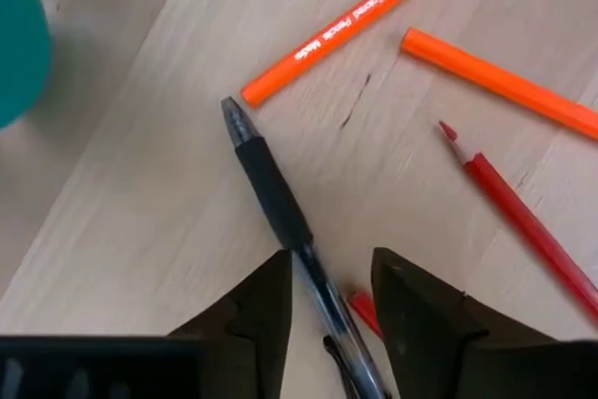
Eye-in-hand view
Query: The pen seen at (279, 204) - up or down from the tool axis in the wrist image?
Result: Up
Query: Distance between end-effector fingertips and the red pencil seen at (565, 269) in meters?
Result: About 0.086 m
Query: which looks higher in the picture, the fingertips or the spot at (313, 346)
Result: The fingertips
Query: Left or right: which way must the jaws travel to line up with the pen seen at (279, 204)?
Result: Left
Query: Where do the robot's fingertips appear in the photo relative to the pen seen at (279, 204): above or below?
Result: Below
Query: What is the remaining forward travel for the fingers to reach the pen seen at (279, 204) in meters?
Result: About 0.013 m
